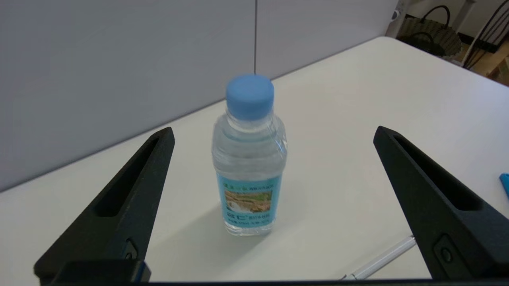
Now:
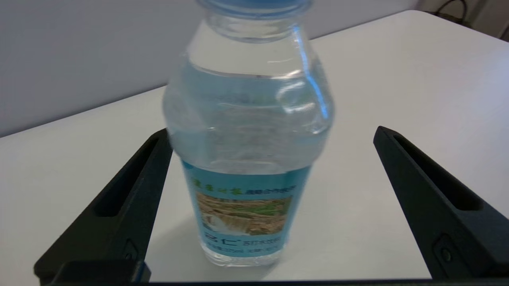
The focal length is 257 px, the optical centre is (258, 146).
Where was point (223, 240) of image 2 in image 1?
[237, 216]
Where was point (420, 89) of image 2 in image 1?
[379, 109]
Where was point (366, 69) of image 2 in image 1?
[339, 94]
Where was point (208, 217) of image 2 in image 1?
[230, 203]
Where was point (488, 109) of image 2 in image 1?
[427, 124]
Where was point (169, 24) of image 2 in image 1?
[192, 73]
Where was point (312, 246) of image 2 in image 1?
[292, 223]
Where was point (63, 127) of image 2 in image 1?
[121, 149]
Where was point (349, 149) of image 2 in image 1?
[321, 158]
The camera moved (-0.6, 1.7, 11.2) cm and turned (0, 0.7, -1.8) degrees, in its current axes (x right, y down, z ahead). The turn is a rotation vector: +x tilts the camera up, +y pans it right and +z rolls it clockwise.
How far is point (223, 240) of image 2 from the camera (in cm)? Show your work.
Same point in image 1: (237, 216)
Lens distortion: small
With the camera's turn undone = (237, 216) rotated by (0, -0.7, 1.8) degrees = (232, 215)
Shift in y = 215 − 240 = -25 px
Pixels from centre = 215 − 146 = 69 px
Depth = (focal length × move down − pixels from centre × move ahead) / shift = (257 × 1.7 − 69 × 11.2) / (-25) = (436.9 − 772.8) / (-25) = -335.9 / (-25) = 13.4 cm
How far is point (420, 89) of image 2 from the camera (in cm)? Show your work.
Same point in image 1: (379, 109)
Lens distortion: small
With the camera's turn undone = (379, 109) rotated by (0, -0.7, 1.8) degrees = (376, 113)
Shift in x = 376 − 420 = -44 px
Pixels from centre = 376 − 258 = 118 px
Depth = (focal length × move right − pixels from centre × move ahead) / shift = (257 × (-0.6) − 118 × 11.2) / (-44) = (-154.2 − 1321.6) / (-44) = -1475.8 / (-44) = 33.5 cm
